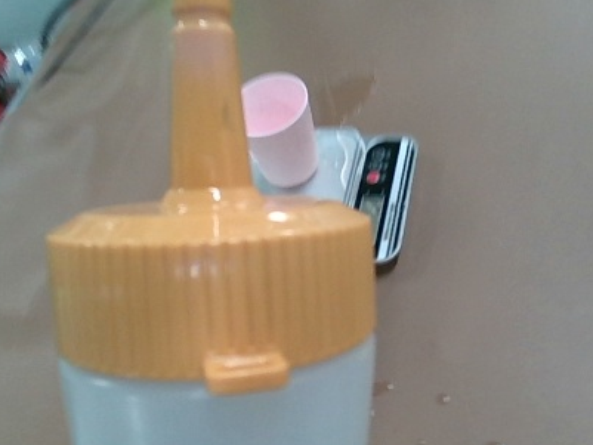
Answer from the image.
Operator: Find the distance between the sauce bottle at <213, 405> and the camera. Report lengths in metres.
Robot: About 0.075 metres.
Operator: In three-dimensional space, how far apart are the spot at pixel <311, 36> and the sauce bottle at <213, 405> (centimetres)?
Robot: About 72.8 centimetres.
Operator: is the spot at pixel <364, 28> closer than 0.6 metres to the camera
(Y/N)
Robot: N.
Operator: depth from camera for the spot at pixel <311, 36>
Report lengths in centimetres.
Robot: About 75.4 centimetres.
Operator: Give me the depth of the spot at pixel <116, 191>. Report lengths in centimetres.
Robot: About 69.2 centimetres.
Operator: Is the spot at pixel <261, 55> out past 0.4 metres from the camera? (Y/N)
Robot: Y.
